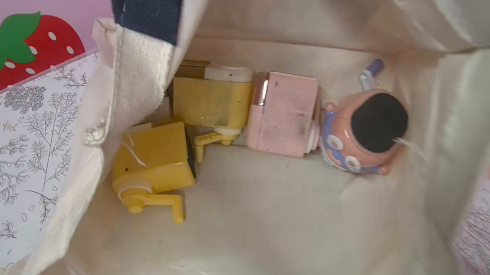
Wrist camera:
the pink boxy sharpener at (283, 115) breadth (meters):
0.062
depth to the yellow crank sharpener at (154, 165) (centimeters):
28.6
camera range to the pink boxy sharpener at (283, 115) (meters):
0.286
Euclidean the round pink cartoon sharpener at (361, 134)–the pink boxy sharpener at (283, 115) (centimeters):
7.2
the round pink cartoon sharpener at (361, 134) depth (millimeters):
249
